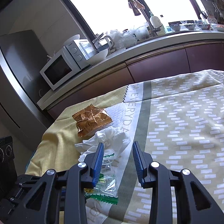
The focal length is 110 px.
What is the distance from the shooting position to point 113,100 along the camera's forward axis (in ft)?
0.980

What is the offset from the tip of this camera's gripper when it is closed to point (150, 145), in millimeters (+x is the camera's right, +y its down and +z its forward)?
(50, 3, 19)

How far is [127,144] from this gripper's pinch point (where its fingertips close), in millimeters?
28

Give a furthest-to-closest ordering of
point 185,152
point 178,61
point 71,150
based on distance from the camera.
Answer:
point 178,61 > point 71,150 > point 185,152

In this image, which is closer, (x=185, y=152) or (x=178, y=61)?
(x=185, y=152)

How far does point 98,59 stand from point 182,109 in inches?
24.57

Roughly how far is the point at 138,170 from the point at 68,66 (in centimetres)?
83.5

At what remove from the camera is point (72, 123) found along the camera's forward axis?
1.091 ft

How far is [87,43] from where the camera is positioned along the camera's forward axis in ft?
2.616

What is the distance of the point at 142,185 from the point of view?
6.1 centimetres

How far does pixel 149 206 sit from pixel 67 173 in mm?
98

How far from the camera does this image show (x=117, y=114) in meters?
0.211

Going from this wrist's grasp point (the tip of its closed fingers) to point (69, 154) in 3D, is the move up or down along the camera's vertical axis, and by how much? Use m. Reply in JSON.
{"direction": "down", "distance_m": 0.053}

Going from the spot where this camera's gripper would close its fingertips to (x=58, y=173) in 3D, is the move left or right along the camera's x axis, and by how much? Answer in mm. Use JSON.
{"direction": "left", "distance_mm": 52}

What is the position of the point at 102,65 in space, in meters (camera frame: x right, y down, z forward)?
(-0.053, -0.243, 0.513)

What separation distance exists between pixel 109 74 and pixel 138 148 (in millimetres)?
505

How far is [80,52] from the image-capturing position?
2.175ft

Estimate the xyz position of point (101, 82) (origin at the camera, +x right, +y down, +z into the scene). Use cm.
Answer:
(-6.1, -16.7, 57.4)

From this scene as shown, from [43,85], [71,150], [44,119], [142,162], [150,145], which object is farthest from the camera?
[43,85]

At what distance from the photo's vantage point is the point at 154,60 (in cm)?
45.8

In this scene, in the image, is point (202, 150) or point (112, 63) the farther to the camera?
point (112, 63)

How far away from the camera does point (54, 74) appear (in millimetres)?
778

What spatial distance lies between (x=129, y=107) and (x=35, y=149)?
149.5 cm

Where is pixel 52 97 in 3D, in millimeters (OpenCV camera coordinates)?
(-426, -112, 675)

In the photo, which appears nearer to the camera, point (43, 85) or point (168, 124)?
point (168, 124)

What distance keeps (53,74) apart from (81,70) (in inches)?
10.64

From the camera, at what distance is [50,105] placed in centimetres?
73.1
